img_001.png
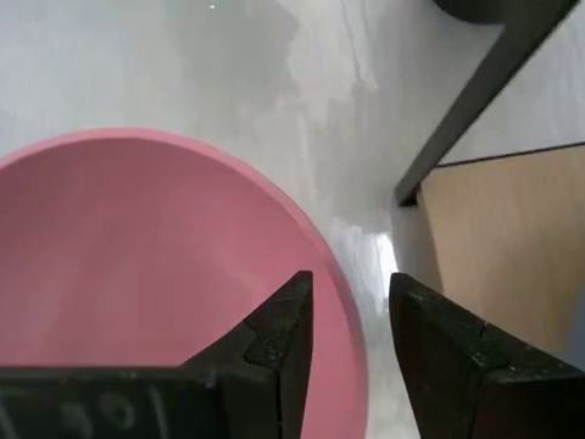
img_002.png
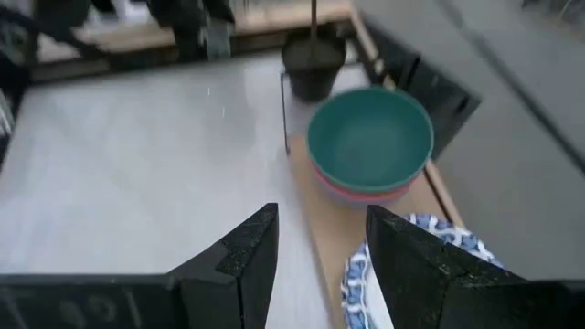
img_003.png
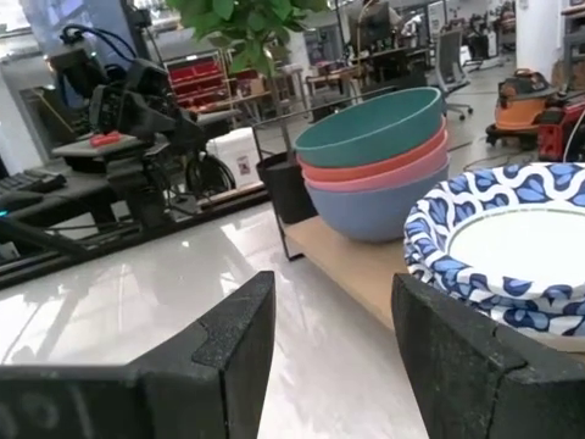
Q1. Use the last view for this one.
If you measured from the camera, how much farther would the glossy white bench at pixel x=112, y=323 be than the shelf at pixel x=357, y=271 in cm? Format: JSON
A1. {"result_cm": 12.4}

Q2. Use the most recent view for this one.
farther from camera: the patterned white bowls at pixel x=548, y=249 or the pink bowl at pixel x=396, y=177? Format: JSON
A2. {"result": "pink bowl"}

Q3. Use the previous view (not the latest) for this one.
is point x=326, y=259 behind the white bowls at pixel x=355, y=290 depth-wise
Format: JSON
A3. {"result": true}

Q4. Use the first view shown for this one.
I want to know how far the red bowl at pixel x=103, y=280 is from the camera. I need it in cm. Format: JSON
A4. {"result_cm": 19.8}

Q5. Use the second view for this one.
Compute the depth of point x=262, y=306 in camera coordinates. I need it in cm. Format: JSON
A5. {"result_cm": 8.2}

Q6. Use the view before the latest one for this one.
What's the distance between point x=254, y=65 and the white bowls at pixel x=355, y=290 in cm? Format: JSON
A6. {"result_cm": 57.5}

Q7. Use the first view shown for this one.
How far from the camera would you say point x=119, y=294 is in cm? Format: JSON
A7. {"result_cm": 20.2}

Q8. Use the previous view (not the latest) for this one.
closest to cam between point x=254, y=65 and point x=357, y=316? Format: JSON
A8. {"result": "point x=357, y=316"}

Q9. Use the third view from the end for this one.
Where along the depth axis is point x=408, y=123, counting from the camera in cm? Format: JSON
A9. {"result_cm": 24.6}

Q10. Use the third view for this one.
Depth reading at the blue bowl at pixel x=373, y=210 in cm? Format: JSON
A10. {"result_cm": 38.1}

